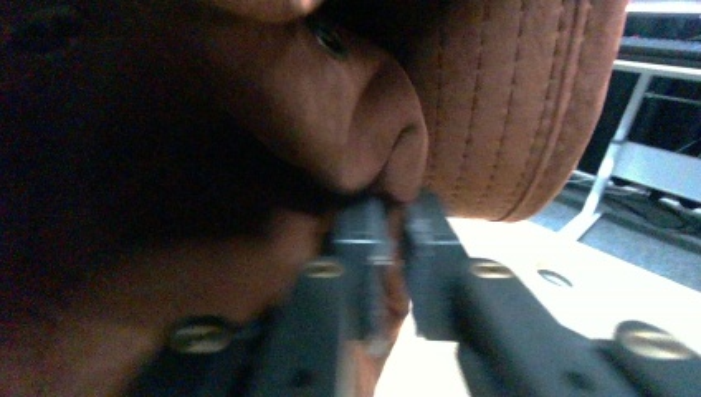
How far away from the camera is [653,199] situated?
1.734 m

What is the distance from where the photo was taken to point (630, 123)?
1.356 meters

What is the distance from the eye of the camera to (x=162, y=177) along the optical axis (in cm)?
11.1

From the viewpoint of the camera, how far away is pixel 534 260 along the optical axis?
0.458m

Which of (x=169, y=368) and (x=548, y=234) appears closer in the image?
(x=169, y=368)

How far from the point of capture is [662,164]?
52.79 inches

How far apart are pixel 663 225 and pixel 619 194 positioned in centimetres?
23.4

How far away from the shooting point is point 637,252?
1439 mm

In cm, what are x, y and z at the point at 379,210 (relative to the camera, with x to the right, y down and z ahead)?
(0.7, 0.3, 9.1)

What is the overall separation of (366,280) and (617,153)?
173.3cm

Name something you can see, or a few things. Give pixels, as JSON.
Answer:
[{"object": "hat", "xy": [496, 100]}]

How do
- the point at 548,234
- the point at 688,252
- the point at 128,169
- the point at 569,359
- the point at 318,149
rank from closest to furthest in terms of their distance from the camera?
the point at 569,359
the point at 318,149
the point at 128,169
the point at 548,234
the point at 688,252

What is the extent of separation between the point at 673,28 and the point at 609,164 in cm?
51.2

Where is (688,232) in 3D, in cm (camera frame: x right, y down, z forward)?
(147.7, 15.0, 155.8)

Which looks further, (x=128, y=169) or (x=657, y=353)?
(x=128, y=169)

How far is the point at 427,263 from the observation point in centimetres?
7.8

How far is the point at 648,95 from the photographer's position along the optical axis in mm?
1303

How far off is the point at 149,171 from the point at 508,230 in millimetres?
499
